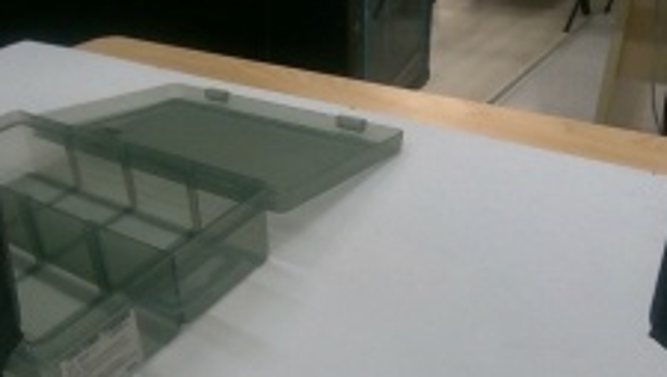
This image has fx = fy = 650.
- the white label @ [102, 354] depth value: 0.229 m
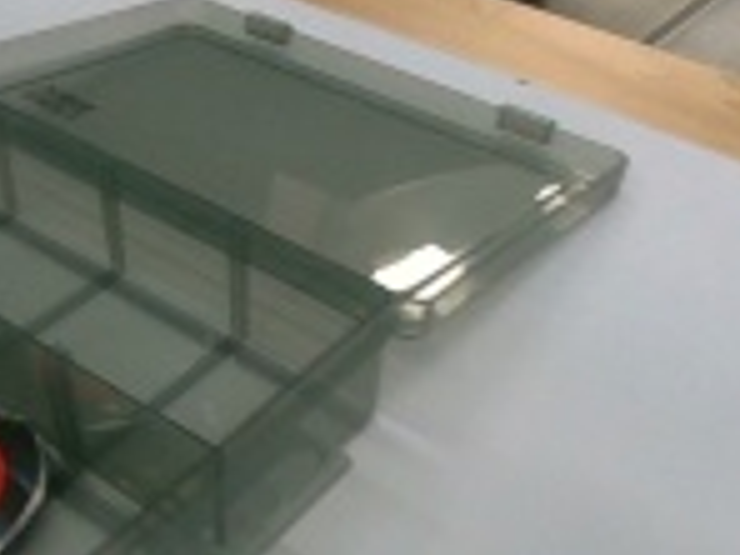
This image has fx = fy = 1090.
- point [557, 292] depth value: 0.334 m
